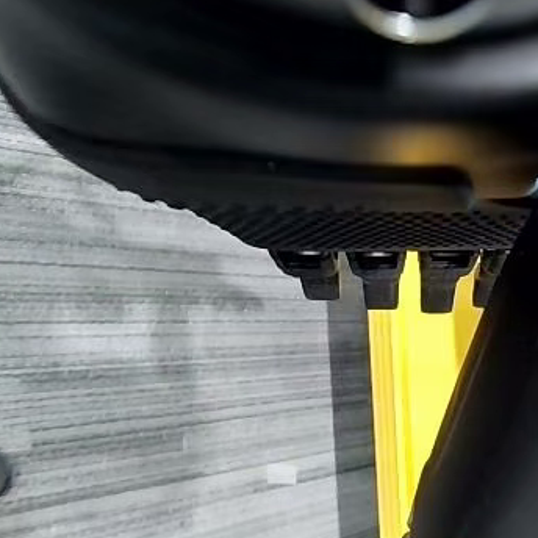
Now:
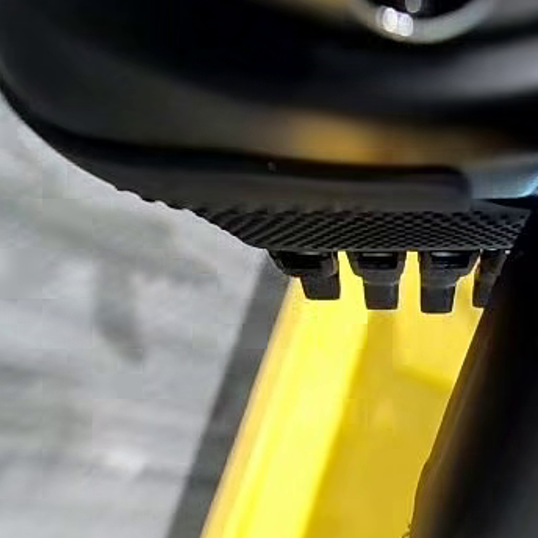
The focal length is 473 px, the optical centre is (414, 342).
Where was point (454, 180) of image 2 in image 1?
on the gripper
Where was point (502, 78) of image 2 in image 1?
on the gripper
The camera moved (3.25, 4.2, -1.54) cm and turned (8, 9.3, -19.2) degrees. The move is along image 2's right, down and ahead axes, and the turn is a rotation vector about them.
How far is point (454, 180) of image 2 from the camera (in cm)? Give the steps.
In image 1: it moves with the camera, so can't triangulate
Depth ~ 6.7 cm
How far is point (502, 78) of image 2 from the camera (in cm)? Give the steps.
In image 1: it moves with the camera, so can't triangulate
Depth ~ 5.0 cm
